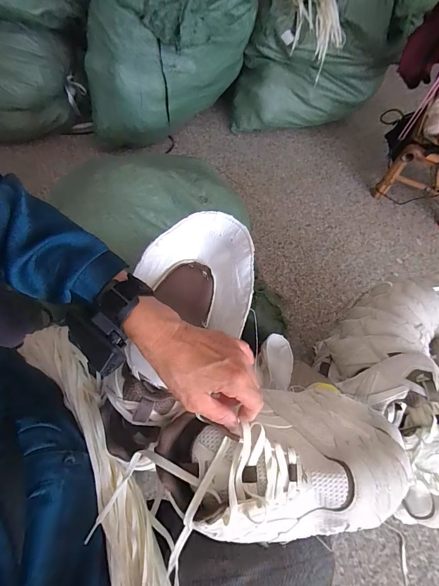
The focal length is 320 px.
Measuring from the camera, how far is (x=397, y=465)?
1.332 feet

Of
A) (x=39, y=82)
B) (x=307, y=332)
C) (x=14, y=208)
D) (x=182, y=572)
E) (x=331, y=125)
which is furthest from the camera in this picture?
(x=331, y=125)

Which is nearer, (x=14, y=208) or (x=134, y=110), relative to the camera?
(x=14, y=208)

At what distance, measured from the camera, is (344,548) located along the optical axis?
0.78 metres

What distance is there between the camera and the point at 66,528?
0.32 metres

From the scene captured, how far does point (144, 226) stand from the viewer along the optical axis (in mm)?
667

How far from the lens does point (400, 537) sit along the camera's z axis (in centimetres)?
80.3

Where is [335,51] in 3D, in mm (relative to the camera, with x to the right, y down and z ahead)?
(422, -889, 1146)

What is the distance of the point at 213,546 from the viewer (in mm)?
385

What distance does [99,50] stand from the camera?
1.05 meters

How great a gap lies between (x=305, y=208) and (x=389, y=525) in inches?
38.78

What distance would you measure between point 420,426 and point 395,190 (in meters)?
1.08

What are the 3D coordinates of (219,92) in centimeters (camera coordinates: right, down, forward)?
(0.0, -84.3, 128.7)

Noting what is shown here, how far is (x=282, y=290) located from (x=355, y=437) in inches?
27.04

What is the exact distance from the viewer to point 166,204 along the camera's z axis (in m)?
0.69

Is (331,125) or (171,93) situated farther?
(331,125)

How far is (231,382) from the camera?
0.30 meters

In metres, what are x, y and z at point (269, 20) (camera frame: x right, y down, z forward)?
(0.179, -0.995, 1.117)

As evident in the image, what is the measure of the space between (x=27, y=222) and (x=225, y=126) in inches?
52.74

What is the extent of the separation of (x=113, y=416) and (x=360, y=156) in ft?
4.80

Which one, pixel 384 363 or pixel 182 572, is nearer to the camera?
pixel 182 572

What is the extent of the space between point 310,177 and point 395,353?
950mm

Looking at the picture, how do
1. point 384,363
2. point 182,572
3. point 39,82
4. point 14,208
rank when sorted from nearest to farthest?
1. point 14,208
2. point 182,572
3. point 384,363
4. point 39,82
